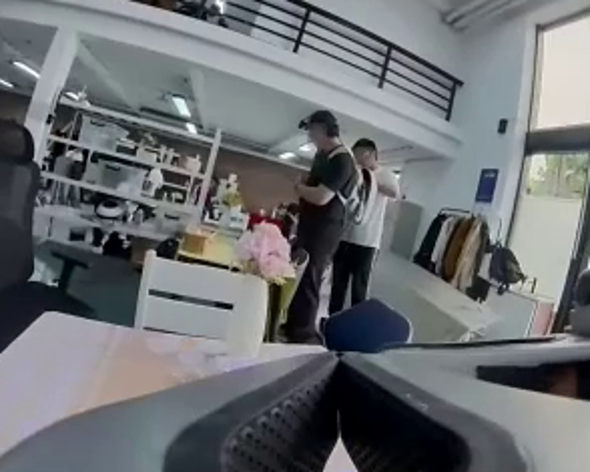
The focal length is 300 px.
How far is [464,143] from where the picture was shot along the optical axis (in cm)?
381.9

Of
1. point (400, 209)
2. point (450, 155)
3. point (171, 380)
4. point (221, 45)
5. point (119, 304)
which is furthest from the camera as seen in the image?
point (400, 209)

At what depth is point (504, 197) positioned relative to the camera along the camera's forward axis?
313.2cm

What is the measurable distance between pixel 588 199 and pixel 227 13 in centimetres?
473.0

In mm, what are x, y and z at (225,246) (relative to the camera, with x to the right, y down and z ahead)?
(-403, 60, 1759)

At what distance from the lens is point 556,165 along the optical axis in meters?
2.763

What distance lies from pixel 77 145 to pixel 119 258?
1.398m

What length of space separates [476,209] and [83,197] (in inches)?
195.66

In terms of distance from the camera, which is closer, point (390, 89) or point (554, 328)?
point (554, 328)

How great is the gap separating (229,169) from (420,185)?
389.7 centimetres

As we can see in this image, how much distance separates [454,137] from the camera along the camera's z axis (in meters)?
3.839

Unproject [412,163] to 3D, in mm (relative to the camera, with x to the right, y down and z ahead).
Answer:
(2010, -1236, 4850)

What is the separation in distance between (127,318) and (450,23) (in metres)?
5.738

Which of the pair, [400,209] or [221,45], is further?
[400,209]

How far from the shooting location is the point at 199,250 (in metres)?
1.477

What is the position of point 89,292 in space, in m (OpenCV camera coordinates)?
(-1.801, 0.512, 2.432)

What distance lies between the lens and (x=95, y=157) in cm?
312.2

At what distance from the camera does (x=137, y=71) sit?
12.645ft

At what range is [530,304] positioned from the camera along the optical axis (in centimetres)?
245.0

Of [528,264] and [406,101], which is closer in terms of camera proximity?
[528,264]

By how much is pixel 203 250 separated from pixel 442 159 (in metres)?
4.013

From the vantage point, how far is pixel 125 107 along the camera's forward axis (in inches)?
216.71

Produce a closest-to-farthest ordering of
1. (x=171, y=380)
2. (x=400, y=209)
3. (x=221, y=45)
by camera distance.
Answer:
(x=171, y=380) < (x=221, y=45) < (x=400, y=209)
